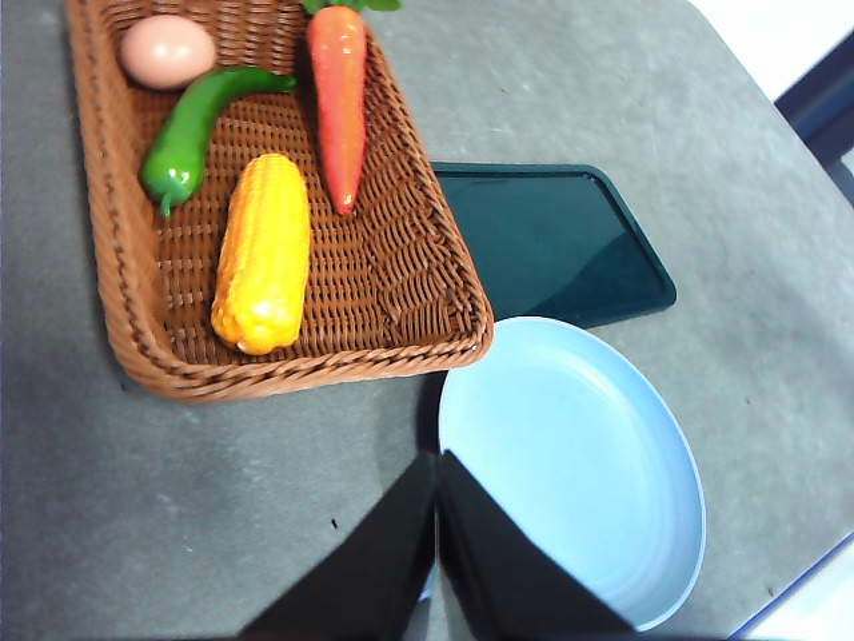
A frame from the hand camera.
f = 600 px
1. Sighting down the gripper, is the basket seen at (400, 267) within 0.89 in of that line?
no
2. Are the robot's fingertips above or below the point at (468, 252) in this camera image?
The robot's fingertips appear below the point at (468, 252) in the camera image.
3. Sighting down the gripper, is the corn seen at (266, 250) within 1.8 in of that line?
no
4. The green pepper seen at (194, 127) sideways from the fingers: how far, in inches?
5.7 in left or so.
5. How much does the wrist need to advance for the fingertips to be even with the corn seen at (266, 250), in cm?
Still 20.4 cm.
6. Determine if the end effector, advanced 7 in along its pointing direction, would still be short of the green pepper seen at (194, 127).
yes
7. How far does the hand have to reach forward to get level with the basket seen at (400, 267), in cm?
I'd say 27.3 cm.
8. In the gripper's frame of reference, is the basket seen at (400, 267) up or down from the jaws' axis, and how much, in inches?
It's 1.3 in down.
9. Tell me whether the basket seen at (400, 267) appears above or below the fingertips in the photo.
In the photo, the basket seen at (400, 267) is above the fingertips.
